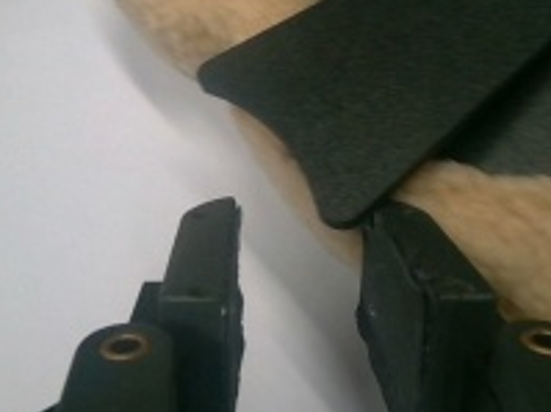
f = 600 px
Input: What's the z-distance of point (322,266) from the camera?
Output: It's 134 millimeters away.
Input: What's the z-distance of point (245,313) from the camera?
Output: It's 134 millimeters away.
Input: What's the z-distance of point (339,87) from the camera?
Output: It's 100 millimeters away.
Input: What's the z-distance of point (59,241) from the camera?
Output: It's 161 millimeters away.
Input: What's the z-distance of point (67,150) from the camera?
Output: It's 176 millimeters away.
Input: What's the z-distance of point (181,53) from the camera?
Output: It's 150 millimeters away.
